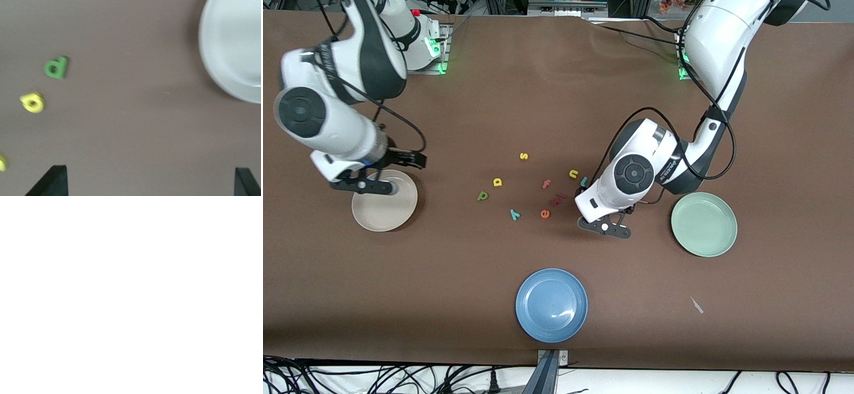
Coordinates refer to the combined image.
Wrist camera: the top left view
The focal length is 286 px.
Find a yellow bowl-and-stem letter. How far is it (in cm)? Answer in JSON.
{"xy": [31, 102], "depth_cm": 39.6}
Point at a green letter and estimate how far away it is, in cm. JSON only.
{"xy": [56, 67], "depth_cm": 38.5}
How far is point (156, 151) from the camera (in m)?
0.434
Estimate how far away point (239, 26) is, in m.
0.375
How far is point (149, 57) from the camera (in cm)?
38.7
